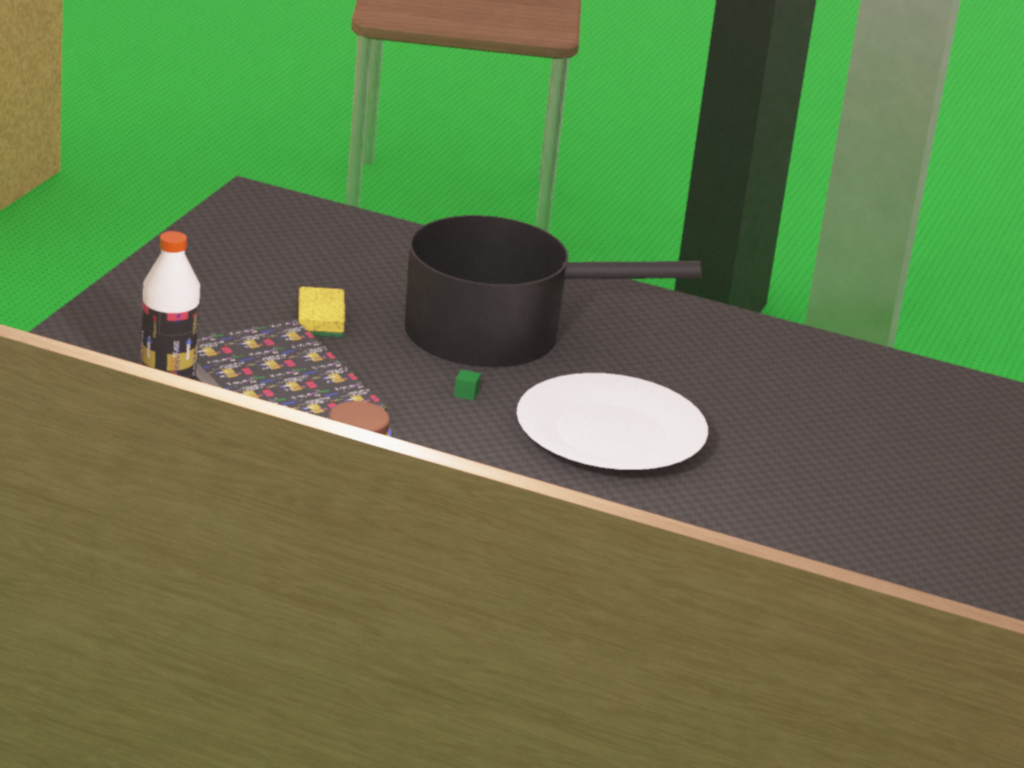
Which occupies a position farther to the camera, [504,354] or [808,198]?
[808,198]

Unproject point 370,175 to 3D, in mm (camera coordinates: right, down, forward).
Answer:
(-298, -440, 5348)

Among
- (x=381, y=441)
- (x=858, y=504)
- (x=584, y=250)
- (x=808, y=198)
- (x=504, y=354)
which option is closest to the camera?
(x=381, y=441)

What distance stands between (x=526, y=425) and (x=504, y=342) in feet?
0.574

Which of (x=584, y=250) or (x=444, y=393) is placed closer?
(x=444, y=393)

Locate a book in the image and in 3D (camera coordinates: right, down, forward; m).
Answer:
(279,368), at (-0.278, -0.019, 3.037)

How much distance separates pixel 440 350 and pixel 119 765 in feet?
2.392

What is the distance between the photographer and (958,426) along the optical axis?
3.126 metres

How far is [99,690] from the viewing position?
103.46 inches

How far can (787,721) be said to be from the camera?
2.322 meters

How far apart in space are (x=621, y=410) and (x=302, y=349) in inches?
15.53

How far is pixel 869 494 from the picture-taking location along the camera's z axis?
9.706 feet

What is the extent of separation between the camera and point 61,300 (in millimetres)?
4717

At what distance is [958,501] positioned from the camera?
2.964 m

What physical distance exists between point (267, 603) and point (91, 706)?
274 mm

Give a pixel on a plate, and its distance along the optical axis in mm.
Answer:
[612,421], 3043 mm

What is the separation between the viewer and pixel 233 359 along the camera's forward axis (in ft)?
9.990

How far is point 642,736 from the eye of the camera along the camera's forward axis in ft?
7.843

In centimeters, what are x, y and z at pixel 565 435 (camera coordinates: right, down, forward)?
(6.3, 6.1, 300.2)
